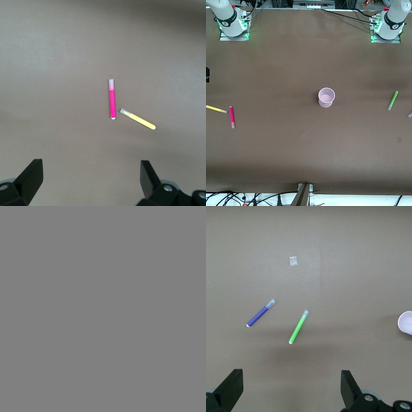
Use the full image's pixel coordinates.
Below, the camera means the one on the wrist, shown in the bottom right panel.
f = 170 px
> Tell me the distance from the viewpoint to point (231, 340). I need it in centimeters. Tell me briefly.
In camera coordinates, point (231, 340) has a depth of 58.7 cm.
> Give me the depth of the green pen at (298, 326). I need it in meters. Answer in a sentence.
Seen from the camera, the green pen at (298, 326) lies at a depth of 0.580 m.
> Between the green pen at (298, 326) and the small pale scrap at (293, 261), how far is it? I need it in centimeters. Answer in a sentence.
The Euclidean distance from the small pale scrap at (293, 261) to the green pen at (298, 326) measures 22.5 cm.
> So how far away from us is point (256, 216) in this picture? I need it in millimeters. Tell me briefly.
From the lens, point (256, 216) is about 547 mm away.
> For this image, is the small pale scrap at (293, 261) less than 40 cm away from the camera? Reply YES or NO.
NO
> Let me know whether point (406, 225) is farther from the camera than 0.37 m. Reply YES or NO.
YES
